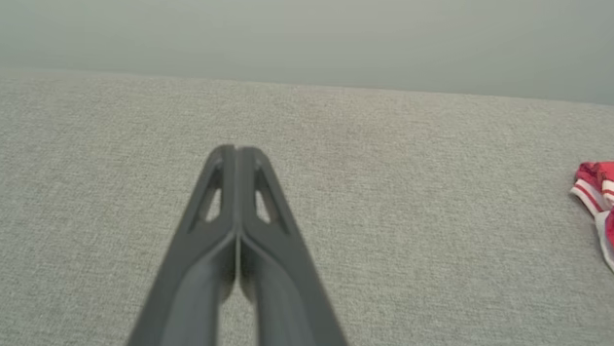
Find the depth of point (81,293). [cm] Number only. 24.9
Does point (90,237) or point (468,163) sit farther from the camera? point (468,163)
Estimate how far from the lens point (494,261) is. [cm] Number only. 30.3
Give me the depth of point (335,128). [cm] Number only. 40.3
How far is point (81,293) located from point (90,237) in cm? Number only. 4.0
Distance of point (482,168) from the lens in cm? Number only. 37.8
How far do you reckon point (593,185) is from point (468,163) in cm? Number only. 7.7
